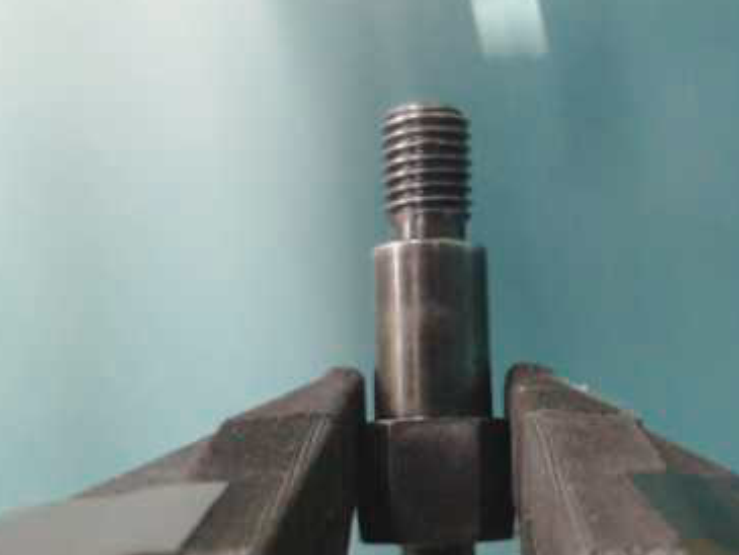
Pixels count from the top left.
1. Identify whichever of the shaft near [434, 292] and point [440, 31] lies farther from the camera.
Between the shaft near [434, 292] and point [440, 31], the one lying at greater depth is point [440, 31].
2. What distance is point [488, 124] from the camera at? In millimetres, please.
The camera depth at point [488, 124] is 233 millimetres.
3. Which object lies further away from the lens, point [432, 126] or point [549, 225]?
From the camera's viewpoint, the farther of point [432, 126] and point [549, 225] is point [549, 225].
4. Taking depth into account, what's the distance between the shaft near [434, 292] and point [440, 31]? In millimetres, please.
Taking depth into account, the shaft near [434, 292] and point [440, 31] are 114 millimetres apart.
